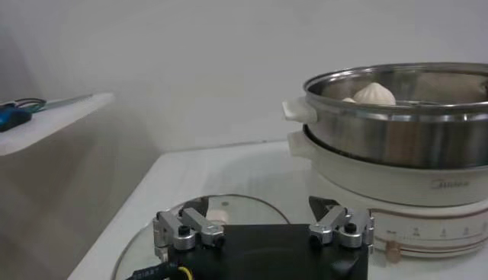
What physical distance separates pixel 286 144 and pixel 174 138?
337 mm

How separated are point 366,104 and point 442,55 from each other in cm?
56.1

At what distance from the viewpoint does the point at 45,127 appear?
1.328 ft

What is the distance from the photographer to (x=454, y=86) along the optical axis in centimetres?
42.2

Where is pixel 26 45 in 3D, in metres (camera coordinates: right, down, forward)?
(-0.579, -0.254, 0.653)

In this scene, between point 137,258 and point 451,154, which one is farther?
point 137,258

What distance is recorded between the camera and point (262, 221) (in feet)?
1.449

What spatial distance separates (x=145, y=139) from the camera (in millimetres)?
761

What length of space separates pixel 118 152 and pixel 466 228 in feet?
2.705

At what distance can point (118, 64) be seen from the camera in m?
0.672

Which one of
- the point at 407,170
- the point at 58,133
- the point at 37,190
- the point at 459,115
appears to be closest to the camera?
the point at 459,115

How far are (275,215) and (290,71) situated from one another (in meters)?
0.397

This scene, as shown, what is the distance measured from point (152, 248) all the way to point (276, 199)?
240mm

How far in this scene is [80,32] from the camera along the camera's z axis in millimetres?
639

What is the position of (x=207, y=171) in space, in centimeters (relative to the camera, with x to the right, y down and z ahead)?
(-9.9, 7.3, 64.2)

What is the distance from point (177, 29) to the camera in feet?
2.079

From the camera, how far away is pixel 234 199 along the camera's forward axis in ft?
1.665

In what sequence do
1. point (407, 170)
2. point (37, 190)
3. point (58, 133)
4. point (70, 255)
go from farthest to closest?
point (70, 255), point (37, 190), point (58, 133), point (407, 170)

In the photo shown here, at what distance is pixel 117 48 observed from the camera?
654mm

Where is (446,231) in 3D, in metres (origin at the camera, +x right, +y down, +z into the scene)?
(0.245, 0.109, 0.303)

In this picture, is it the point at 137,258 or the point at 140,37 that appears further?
the point at 140,37

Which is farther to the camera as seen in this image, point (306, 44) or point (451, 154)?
point (306, 44)

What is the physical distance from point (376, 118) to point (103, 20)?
67.7cm
